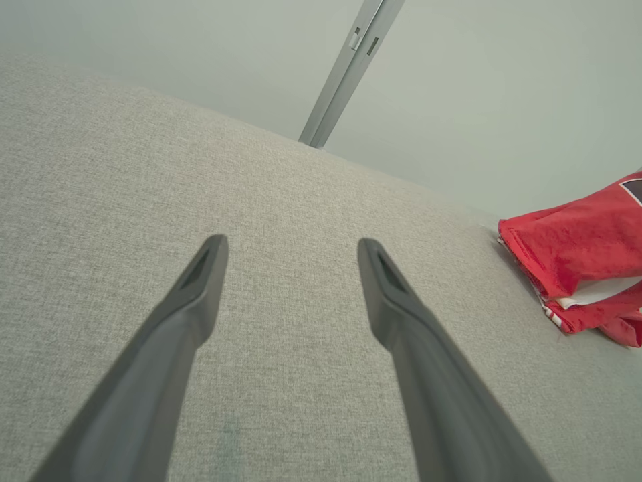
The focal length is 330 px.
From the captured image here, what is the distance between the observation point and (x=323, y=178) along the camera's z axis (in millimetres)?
351

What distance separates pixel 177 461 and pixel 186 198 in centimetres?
16.1

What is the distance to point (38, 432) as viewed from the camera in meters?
0.11

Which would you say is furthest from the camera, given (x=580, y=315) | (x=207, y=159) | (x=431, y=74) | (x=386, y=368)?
(x=431, y=74)

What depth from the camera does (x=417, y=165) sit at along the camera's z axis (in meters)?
0.81

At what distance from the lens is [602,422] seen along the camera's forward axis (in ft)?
0.95

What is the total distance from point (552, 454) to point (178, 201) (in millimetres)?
312

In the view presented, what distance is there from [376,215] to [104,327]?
0.26 metres

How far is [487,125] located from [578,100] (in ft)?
0.71

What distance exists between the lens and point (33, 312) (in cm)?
13.2

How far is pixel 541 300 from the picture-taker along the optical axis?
0.38 metres

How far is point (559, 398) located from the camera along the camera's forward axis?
0.928 feet

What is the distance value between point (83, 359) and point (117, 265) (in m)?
0.05

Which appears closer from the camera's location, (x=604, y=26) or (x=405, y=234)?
(x=405, y=234)

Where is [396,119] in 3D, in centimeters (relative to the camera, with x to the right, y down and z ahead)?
(16.5, -26.4, 72.4)

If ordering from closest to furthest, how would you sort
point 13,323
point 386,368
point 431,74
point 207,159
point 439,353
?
point 439,353
point 13,323
point 386,368
point 207,159
point 431,74

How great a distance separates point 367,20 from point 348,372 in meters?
0.62

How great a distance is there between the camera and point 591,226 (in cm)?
36.7

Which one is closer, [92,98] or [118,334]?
[118,334]

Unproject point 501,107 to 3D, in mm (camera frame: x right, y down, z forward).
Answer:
(397, -294, 747)

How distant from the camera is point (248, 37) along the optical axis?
0.55 meters

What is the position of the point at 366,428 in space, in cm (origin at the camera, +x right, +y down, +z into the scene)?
(2.5, 10.1, 18.1)

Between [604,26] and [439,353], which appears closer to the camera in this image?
[439,353]
